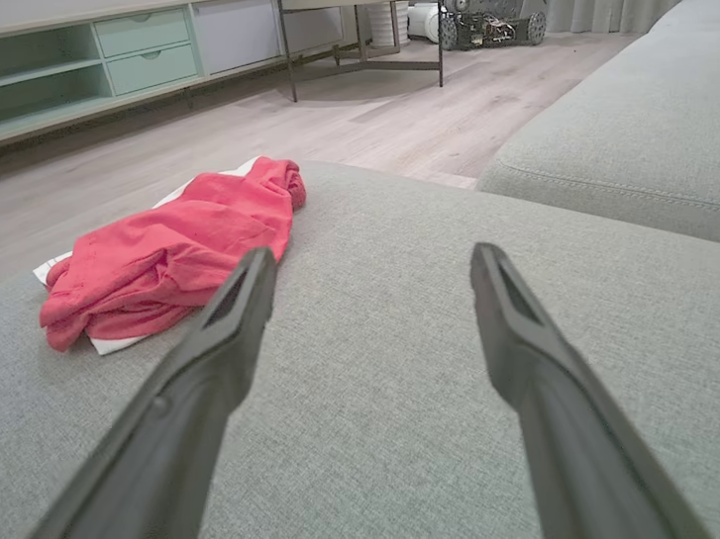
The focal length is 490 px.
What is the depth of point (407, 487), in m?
0.20
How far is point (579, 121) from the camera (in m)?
0.65
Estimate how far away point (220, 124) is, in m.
2.15
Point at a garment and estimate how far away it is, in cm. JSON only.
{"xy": [148, 265], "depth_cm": 30.3}
